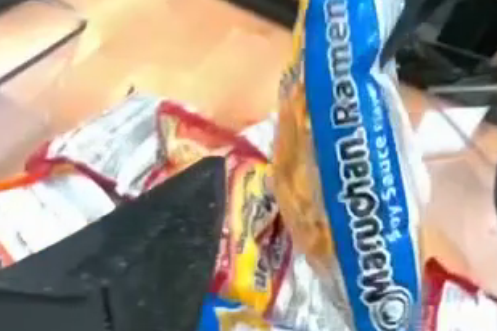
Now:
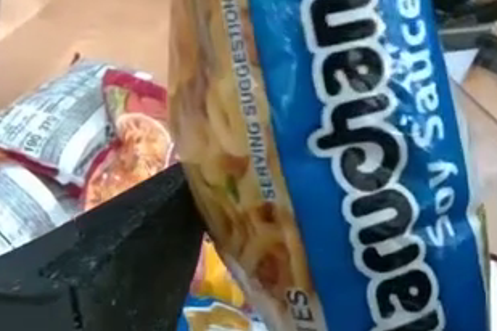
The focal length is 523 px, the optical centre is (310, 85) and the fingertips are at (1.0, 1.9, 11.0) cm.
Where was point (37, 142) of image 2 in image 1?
[101, 157]
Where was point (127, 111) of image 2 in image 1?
[177, 137]
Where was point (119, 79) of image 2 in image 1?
[171, 110]
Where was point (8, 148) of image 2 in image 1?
[77, 161]
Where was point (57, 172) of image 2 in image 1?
[116, 184]
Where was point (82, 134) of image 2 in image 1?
[138, 154]
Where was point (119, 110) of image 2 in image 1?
[171, 135]
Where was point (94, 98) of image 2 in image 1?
[149, 125]
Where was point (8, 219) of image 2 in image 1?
[75, 220]
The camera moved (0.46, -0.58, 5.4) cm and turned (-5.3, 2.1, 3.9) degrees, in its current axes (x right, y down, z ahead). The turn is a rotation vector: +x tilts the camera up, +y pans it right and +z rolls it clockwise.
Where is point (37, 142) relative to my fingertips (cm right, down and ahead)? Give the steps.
Same point in image 1: (101, 157)
Lens distortion: small
Without the rotation = (101, 157) rotated by (5.3, -2.1, -3.9) degrees = (84, 124)
Parallax in x = 84 - 37 = 47 px
Pixels from centre = 84 - 310 = -226 px
Depth = (focal length * move right - pixels from centre * move ahead) / parallax = (523 * 0.46 - (-226) * 5.4) / 47 = (240.58 - (-1220.4)) / 47 = 1460.98 / 47 = 31.1 cm
Right of the camera: about -16.4 cm
Down from the camera: about 3.4 cm
From the fingertips = (right, down, depth) - fingertips = (-16.4, 3.4, 31.1) - (1.0, 1.9, 11.0) = (-17.4, 1.5, 20.1) cm
Between the fingers? no
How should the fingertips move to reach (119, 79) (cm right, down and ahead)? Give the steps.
Same point in image 1: (171, 110)
Lens distortion: small
Without the rotation = (171, 110) rotated by (5.3, -2.1, -3.9) degrees = (151, 72)
Parallax in x = 151 - 119 = 32 px
Pixels from centre = 151 - 310 = -159 px
Depth = (focal length * move right - pixels from centre * move ahead) / parallax = (523 * 0.46 - (-159) * 5.4) / 32 = (240.58 - (-858.6)) / 32 = 1099.18 / 32 = 34.3 cm
Right of the camera = (x - centre x) * depth / focal length = (119 - 310) * 34.3 / 523 = -12.5 cm
Down from the camera = (y - centre y) * depth / focal length = (79 - 85) * 34.3 / 523 = -0.4 cm
From the fingertips = (right, down, depth) - fingertips = (-12.5, -0.4, 34.3) - (1.0, 1.9, 11.0) = (-13.5, -2.3, 23.3) cm
Between the fingers? no
